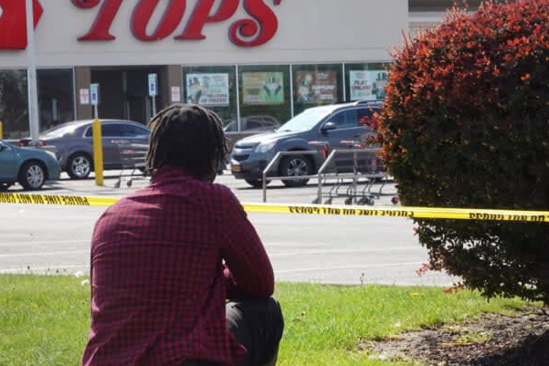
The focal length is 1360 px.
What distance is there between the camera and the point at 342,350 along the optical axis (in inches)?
311

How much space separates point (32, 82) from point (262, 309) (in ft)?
114

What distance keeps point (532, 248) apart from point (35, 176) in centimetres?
2338

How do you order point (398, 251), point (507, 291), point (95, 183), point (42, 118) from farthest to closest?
1. point (42, 118)
2. point (95, 183)
3. point (398, 251)
4. point (507, 291)

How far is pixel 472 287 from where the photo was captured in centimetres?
760

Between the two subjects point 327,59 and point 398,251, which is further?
point 327,59

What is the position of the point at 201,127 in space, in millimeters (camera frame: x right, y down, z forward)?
(-282, -215, 5261)

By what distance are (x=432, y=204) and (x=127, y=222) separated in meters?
2.81

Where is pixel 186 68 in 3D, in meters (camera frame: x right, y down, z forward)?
(-2.95, -3.84, 45.98)

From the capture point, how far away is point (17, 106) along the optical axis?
43573 mm

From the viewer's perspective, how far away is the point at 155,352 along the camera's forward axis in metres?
4.97

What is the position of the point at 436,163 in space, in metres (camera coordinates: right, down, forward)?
(0.86, -0.10, 7.37)

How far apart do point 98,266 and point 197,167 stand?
0.54 metres

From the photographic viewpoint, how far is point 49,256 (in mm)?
14800

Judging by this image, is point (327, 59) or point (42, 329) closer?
point (42, 329)

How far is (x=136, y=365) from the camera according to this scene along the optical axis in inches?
195

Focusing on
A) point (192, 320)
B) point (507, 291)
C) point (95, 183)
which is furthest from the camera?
point (95, 183)

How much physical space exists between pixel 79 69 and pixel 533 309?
36.6 meters

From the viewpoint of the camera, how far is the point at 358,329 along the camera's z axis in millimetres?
8439

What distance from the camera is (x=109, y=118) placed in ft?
160

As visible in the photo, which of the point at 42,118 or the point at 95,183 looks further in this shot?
the point at 42,118

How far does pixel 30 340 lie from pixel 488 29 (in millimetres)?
3353

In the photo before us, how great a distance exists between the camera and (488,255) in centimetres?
744
